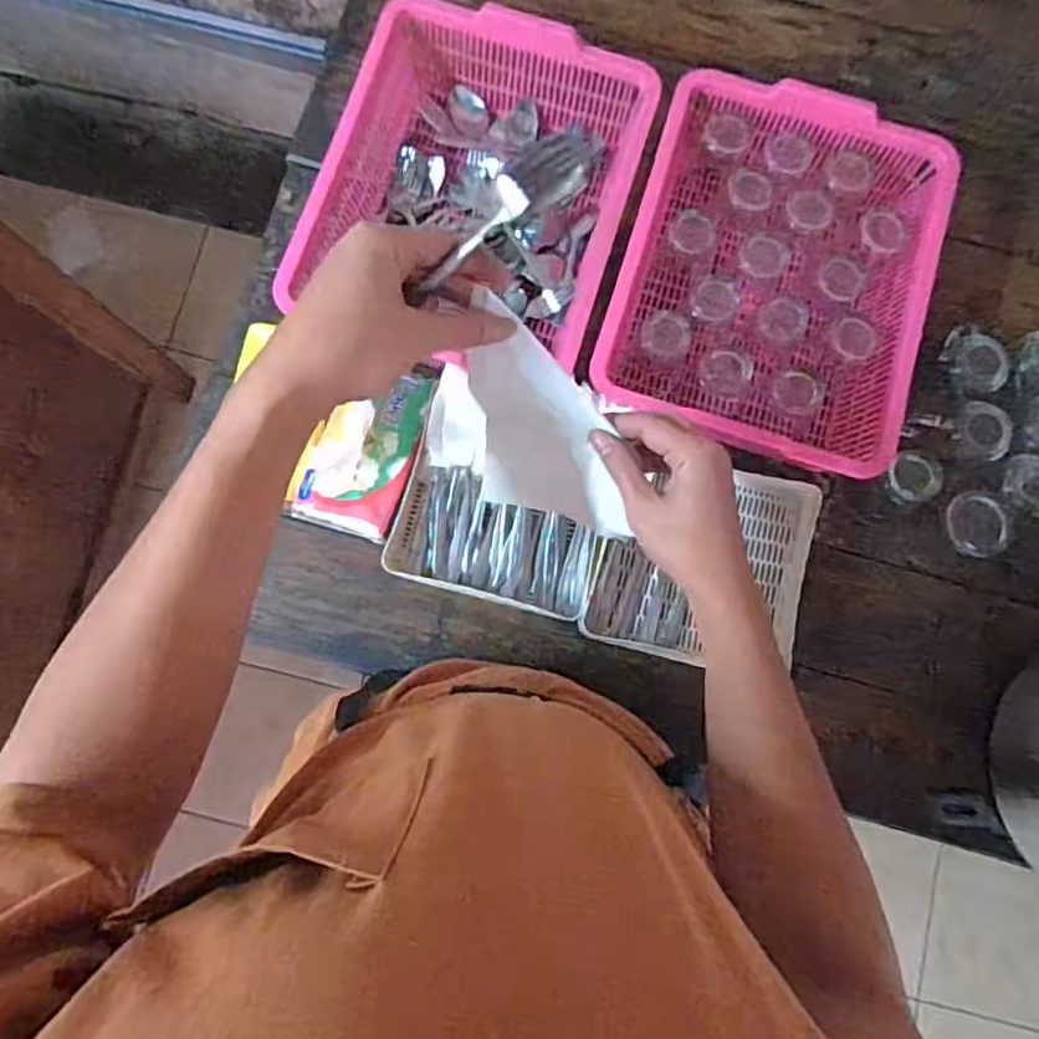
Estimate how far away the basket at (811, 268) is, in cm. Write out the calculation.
Edges: (842, 95), (732, 447)
True size ≈ 39.7 cm
Apparent size = √((842 − 732)² + (447 − 95)²) = 369 px
Focal length ≈ 710 px
Distance from the camera = focal length × true size ÷ apparent size = 710 × 39.7 ÷ 369 = 76.4 cm
